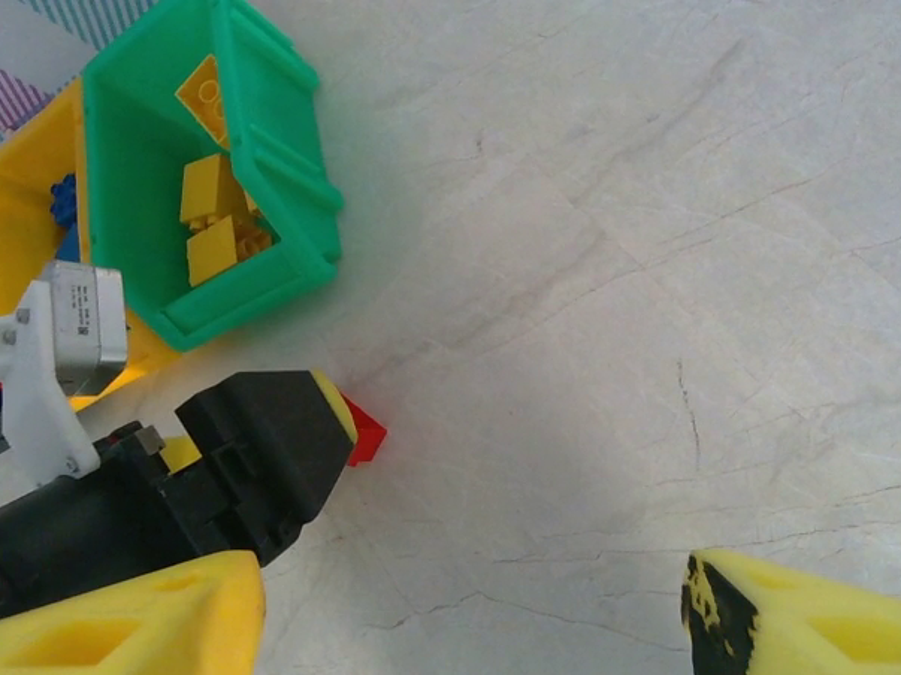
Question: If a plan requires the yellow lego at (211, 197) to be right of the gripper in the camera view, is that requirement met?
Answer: no

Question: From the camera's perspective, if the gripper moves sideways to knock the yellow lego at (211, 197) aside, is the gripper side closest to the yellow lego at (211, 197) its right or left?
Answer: left

